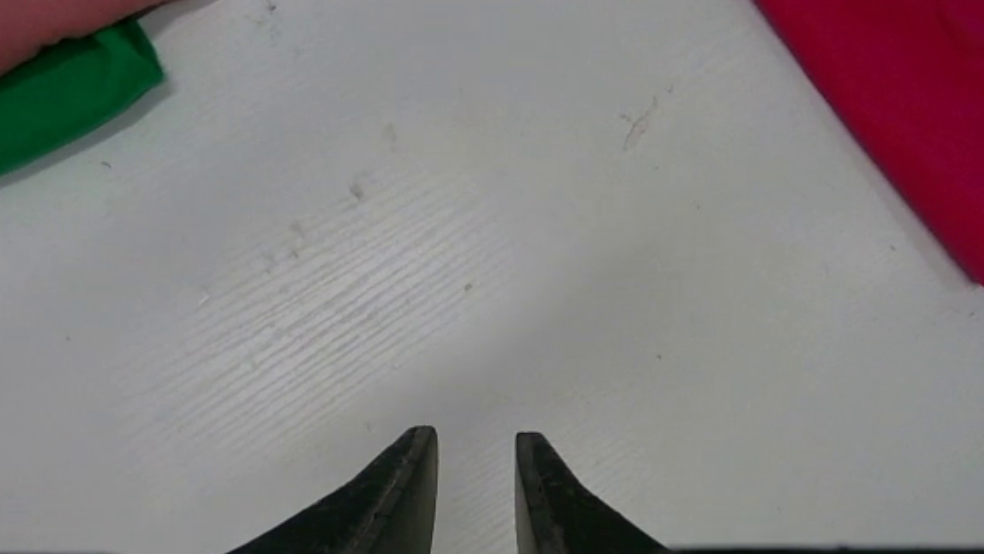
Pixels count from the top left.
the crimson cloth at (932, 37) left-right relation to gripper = Right.
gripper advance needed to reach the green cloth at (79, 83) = 6.6 inches.
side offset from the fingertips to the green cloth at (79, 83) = Left by 6.2 inches.
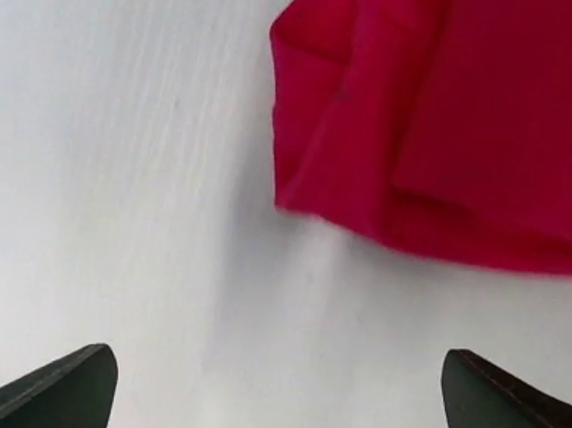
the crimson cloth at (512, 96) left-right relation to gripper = Right.
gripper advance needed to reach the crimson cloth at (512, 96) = 2.1 inches.
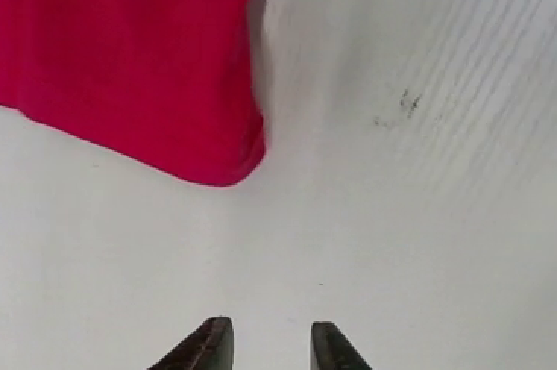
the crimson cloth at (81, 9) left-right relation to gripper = Left.
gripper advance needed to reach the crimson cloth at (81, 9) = 4.0 inches.
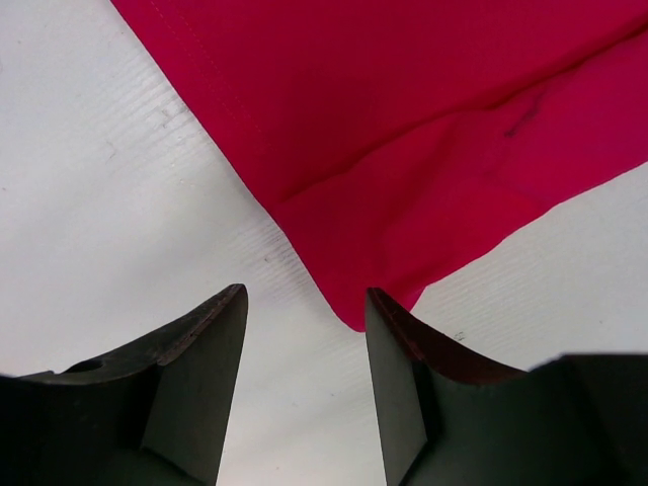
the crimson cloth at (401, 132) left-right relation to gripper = Right.
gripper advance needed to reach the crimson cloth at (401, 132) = 2.8 inches.
